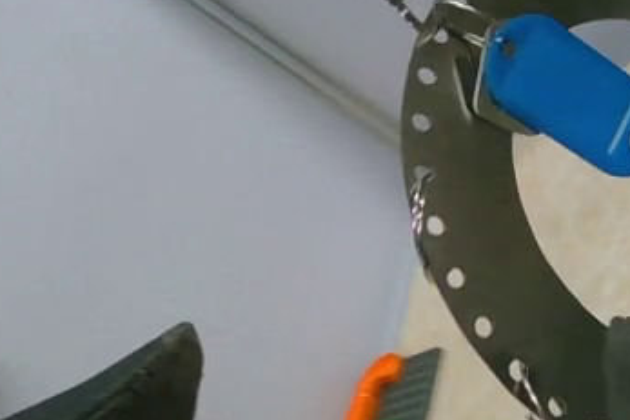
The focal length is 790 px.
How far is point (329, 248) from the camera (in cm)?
103.5
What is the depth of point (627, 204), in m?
0.78
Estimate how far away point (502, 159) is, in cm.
16.7
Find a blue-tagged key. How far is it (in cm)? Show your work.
Position in the image: (561, 90)
Endpoints: (547, 136), (606, 57)
Apparent size = √((606 - 547)² + (136 - 57)²) = 99 px
True size ≈ 2.0 cm
Depth = focal length · true size / apparent size = 790 · 2.0 / 99 = 16.0 cm
